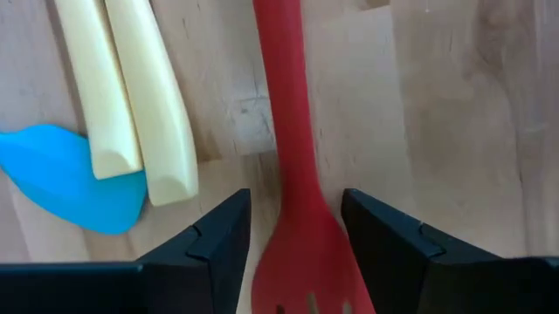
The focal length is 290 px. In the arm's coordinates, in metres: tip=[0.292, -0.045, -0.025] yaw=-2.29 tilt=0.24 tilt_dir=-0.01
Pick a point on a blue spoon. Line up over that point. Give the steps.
Blue spoon: pixel (45, 158)
Spot straight below the gripper: (306, 203)
Gap right in the picture ≈ -0.089 m
Gap up in the picture ≈ 0.019 m
Picture right, in the arm's axes = (cos(yaw), sin(yaw)) = (cos(-2.29), sin(-2.29)) = (-0.659, -0.752)
Picture up, in the arm's axes = (-sin(yaw), cos(yaw)) = (0.752, -0.659)
Move = gap right * picture right + gap up * picture up = -0.089 * (-0.659, -0.752) + 0.019 * (0.752, -0.659) = (0.073, 0.054) m
Target = tip + move = (0.292, -0.045) + (0.073, 0.054) = (0.365, 0.009) m
Distance to move = sqrt(0.073^2 + 0.054^2) = 0.091 m
Lined up to begin with (within 0.02 m)? 0.091 >= 0.02, so no
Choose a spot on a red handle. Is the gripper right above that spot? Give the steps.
Red handle: pixel (301, 167)
Spot straight below the gripper: (306, 203)
Gap right in the picture ≈ 0.000 m
Gap up in the picture ≈ 0.018 m
Picture right, in the arm's axes = (cos(yaw), sin(yaw)) = (cos(-2.29), sin(-2.29)) = (-0.659, -0.752)
Picture up, in the arm's axes = (-sin(yaw), cos(yaw)) = (0.752, -0.659)
Move = gap right * picture right + gap up * picture up = 0.000 * (-0.659, -0.752) + 0.018 * (0.752, -0.659) = (0.014, -0.012) m
Target = tip + move = (0.292, -0.045) + (0.014, -0.012) = (0.306, -0.057) m
Distance to move = sqrt(0.014^2 + (-0.012)^2) = 0.018 m
Lined up (within 0.02 m)? 0.018 < 0.02, so yes
